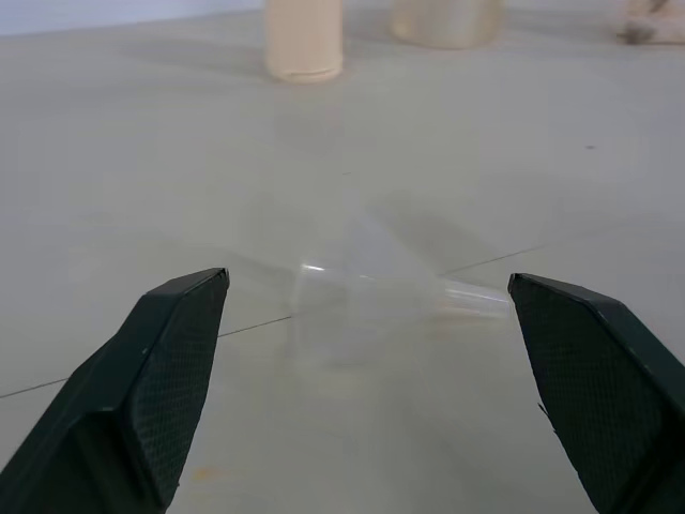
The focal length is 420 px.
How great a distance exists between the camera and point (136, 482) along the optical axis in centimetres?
6.1

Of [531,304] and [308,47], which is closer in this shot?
[531,304]

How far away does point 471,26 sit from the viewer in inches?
15.42

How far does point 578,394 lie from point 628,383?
0.040 feet

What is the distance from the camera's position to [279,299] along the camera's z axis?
0.18 metres

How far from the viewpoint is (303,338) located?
0.533 feet

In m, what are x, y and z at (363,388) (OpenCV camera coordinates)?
(0.007, 0.043, 0.141)

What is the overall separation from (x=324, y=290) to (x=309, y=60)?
0.780 ft

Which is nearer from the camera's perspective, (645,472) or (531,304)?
(645,472)

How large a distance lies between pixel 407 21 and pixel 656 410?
44.2cm

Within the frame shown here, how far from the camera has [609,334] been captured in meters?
0.07

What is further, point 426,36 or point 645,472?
point 426,36

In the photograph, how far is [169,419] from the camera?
0.219 feet

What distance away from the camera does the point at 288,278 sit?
0.19 meters

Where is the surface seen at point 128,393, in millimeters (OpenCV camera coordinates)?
(-29, 18, 56)

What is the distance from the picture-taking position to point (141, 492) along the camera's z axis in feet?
0.20

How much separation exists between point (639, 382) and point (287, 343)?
0.391 ft
